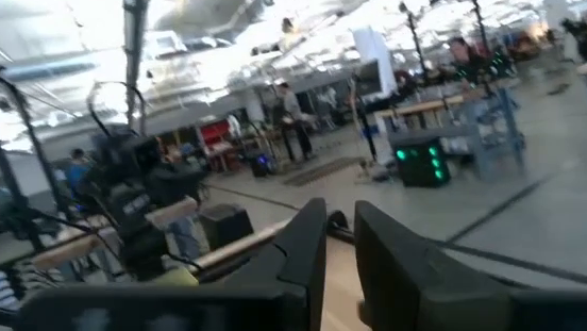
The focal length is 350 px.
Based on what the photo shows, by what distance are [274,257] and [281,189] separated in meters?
5.120

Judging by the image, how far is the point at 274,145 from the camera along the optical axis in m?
5.873

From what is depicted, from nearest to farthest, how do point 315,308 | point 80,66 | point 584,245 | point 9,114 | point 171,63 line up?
1. point 315,308
2. point 584,245
3. point 9,114
4. point 80,66
5. point 171,63

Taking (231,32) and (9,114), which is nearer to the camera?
(9,114)

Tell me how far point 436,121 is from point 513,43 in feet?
8.617

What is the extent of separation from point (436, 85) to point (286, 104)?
265.9 centimetres

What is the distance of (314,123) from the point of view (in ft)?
19.090

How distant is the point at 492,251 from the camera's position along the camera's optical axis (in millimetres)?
2140

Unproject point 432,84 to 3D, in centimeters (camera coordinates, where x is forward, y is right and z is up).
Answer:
(384.5, 160.2, 93.3)

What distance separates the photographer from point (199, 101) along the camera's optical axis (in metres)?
5.633

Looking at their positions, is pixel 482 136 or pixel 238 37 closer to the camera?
pixel 482 136

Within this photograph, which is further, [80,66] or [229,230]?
[80,66]

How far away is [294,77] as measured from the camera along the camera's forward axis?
5.780m

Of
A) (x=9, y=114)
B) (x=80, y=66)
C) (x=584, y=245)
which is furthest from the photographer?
(x=80, y=66)

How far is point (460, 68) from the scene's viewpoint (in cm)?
353.6

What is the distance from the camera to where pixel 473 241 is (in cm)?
234.5

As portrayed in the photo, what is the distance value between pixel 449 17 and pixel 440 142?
2.194 m

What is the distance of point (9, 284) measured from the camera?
5.679 ft

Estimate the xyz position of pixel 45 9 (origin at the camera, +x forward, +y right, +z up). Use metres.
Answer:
(3.969, -2.845, 1.795)

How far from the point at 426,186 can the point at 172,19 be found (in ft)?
13.990

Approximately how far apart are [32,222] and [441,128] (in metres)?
3.588

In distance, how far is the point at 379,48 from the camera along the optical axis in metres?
4.272

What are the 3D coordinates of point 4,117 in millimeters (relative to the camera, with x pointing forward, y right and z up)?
(3194, -2624, 437)
